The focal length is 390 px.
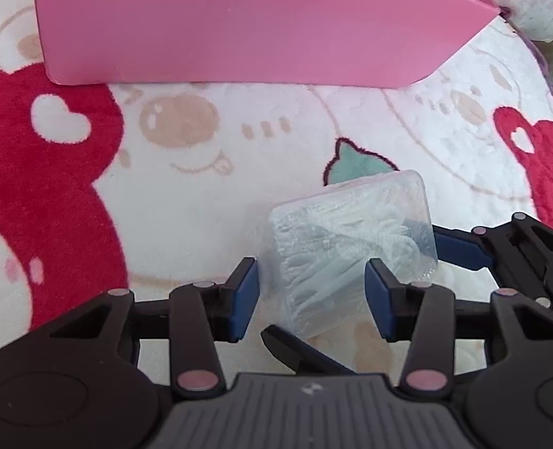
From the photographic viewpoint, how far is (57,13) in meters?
0.143

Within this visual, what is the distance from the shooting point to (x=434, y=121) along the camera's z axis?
0.298 m

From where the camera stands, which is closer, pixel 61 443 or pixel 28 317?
pixel 61 443

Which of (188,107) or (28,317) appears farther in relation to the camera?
(188,107)

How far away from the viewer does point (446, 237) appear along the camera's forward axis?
0.186m

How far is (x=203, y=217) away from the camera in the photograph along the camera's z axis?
0.210m

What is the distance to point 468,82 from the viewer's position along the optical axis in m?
0.336

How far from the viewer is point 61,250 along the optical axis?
0.176 m

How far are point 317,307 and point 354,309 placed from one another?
0.018 m

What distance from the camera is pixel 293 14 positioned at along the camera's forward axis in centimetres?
18.7

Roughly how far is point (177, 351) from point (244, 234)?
14.2 centimetres

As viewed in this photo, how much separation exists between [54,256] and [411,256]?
0.577ft

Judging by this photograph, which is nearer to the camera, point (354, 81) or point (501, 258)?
point (501, 258)

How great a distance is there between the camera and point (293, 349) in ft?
0.487

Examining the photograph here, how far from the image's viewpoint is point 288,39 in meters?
0.207

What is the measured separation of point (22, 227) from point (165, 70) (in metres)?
0.121

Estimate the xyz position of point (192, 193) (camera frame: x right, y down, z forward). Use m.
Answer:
(-0.047, -0.017, 0.213)

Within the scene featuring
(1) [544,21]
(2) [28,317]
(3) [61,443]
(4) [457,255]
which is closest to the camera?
(3) [61,443]

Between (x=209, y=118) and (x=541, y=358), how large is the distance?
21.4 centimetres

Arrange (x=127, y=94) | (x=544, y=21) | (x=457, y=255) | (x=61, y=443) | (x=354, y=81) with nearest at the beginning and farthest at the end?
(x=61, y=443) → (x=457, y=255) → (x=127, y=94) → (x=354, y=81) → (x=544, y=21)

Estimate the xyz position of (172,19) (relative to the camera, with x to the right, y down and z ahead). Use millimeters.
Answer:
(-54, -101, 171)

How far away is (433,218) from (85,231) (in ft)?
0.741

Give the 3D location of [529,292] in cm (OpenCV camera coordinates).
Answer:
(10.5, 3.2, 13.8)
